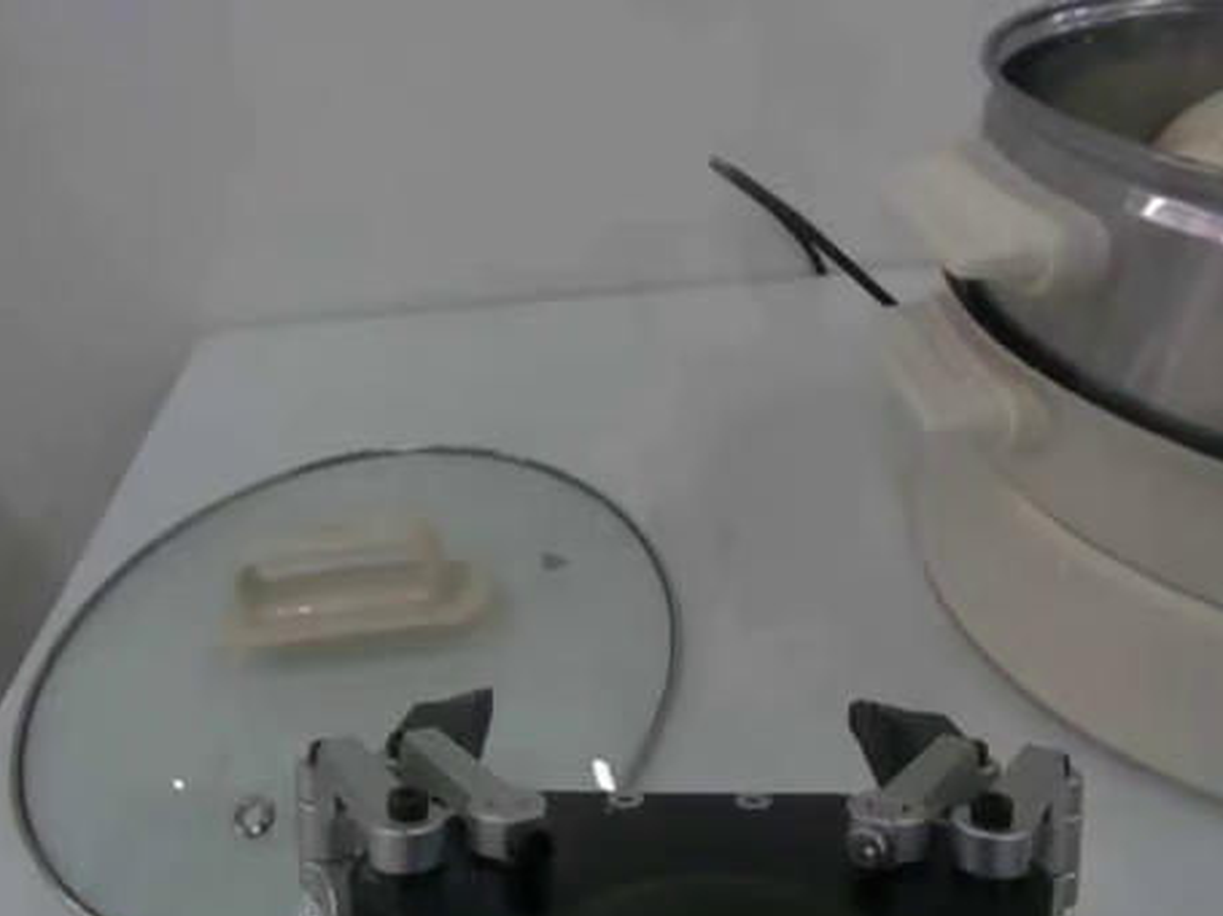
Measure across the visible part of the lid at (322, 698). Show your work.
Real size ≈ 28.6 cm
Edge pixels: (38, 858), (633, 525)
Size in the image = √((633 − 38)² + (858 − 525)²) = 682 px
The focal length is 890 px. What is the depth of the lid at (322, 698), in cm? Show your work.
Distance = focal length × real size ÷ size in the image = 890 × 28.6 ÷ 682 = 37.3 cm
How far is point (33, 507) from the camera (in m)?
0.700
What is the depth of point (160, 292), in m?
0.615
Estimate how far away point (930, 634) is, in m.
0.407
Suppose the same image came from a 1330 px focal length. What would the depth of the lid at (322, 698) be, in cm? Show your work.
Distance = focal length × real size ÷ size in the image = 1330 × 28.6 ÷ 682 = 55.8 cm
